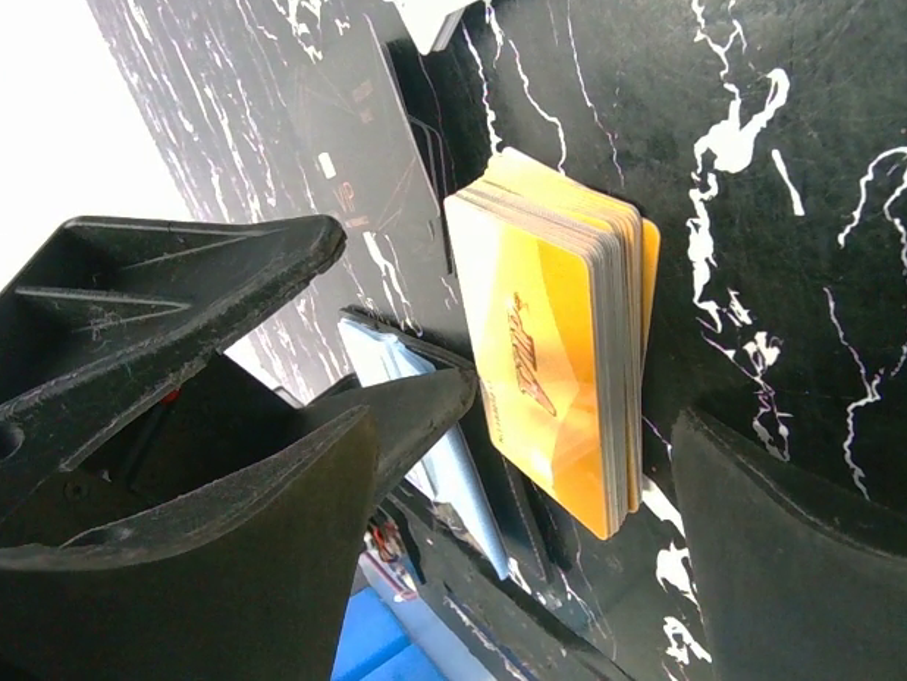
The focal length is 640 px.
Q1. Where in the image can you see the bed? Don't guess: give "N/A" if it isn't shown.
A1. N/A

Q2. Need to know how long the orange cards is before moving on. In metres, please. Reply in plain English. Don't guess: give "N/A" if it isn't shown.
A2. around 0.098 m

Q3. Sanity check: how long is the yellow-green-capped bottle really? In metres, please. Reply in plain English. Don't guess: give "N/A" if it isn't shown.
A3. N/A

